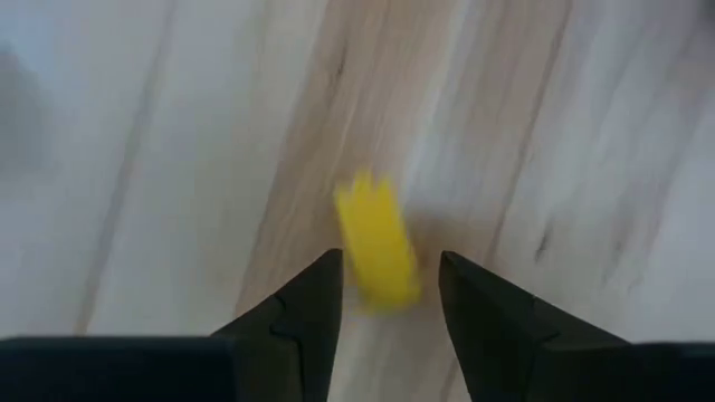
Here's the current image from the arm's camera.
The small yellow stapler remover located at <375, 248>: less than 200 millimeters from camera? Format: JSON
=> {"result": true}
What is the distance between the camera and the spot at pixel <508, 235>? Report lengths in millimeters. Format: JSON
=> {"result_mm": 125}
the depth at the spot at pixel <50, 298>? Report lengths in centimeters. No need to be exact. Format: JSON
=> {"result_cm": 12}
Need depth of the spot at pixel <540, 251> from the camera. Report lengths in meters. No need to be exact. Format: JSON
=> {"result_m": 0.13}
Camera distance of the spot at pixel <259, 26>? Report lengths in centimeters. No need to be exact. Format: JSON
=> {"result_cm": 12}
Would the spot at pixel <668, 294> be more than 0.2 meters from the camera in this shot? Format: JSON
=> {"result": false}
